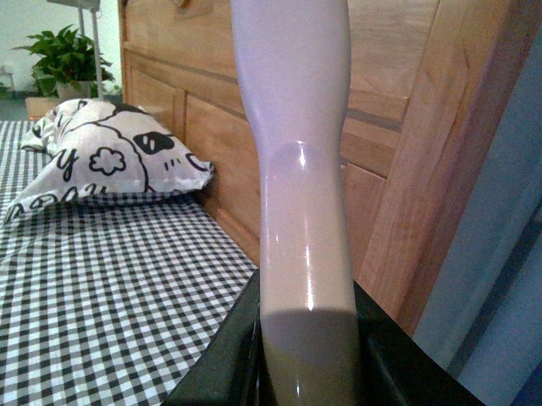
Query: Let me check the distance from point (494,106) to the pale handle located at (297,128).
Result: About 0.278m, straight-line.
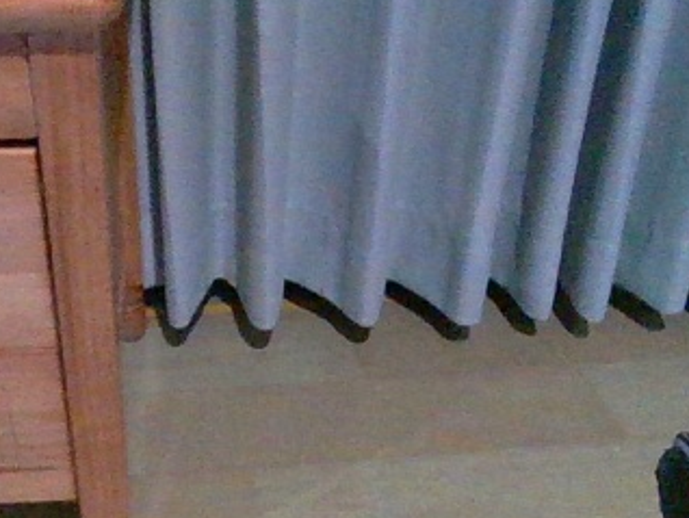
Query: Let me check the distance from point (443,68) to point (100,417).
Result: About 0.508m, straight-line.
